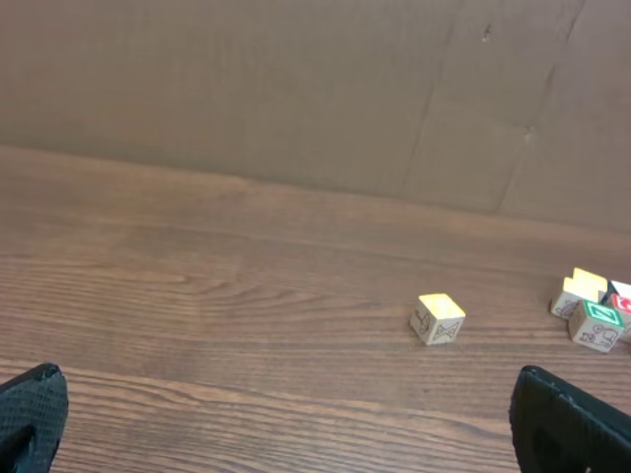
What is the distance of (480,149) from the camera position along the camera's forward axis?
60.4 centimetres

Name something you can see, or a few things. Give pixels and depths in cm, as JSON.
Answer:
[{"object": "lone yellow cube", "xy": [438, 317], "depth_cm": 35.8}, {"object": "cardboard wall", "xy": [254, 91], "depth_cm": 56.0}]

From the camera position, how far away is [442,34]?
0.53 meters

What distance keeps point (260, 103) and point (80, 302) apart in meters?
0.35

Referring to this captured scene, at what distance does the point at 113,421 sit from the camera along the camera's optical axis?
25.8 centimetres

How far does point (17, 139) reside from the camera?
59.5cm

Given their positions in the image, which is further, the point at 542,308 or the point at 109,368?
the point at 542,308

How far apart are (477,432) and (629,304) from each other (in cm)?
23.0

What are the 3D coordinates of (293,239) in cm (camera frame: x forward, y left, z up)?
(48.6, 2.6, -0.4)

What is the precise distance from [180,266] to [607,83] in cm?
57.2

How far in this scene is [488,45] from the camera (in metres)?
0.54

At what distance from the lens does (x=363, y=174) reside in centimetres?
61.8

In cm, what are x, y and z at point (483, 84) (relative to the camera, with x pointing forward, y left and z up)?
(56.2, -21.3, 19.4)

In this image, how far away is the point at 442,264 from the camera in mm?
493

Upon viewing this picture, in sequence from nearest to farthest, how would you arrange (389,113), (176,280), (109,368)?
(109,368)
(176,280)
(389,113)

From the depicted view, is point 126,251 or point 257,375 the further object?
point 126,251

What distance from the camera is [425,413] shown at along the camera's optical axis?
31.0 centimetres

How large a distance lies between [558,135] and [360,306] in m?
0.40
